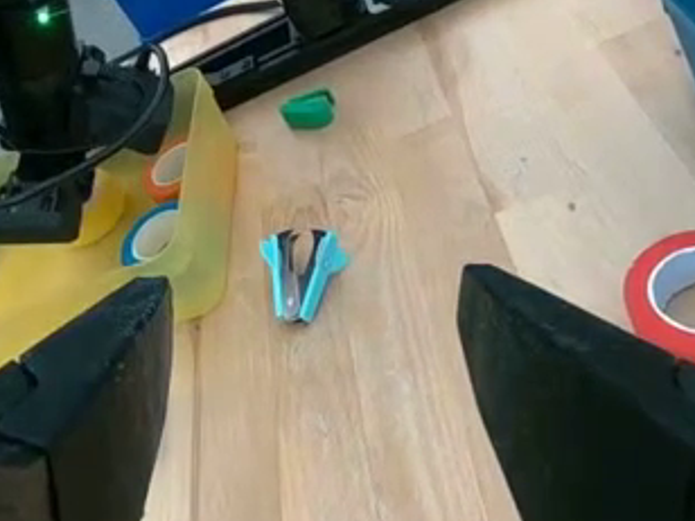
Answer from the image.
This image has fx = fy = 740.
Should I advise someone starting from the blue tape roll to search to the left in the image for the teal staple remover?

No

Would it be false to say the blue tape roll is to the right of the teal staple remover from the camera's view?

Yes

